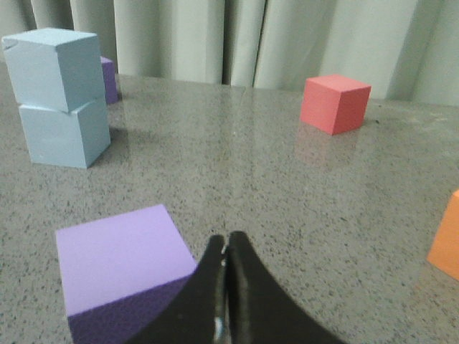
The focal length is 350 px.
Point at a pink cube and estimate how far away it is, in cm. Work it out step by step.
Location: (335, 100)
Edges: (304, 97), (364, 111)
Size in pixels = sqrt((364 - 304)^2 + (111 - 97)^2) = 62 px
Actual size ≈ 8.3 cm
Distance from the camera = focal length * actual size / size in pixels = 350 * 8.3 / 62 = 46.9 cm
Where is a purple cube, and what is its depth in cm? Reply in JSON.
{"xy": [126, 263], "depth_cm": 17.6}
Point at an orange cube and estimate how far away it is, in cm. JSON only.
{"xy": [443, 254], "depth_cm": 26.4}
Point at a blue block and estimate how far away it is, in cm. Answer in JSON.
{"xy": [62, 139], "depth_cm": 35.1}
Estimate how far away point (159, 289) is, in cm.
16.7
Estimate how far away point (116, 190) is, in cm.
33.6
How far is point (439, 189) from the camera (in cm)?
36.8
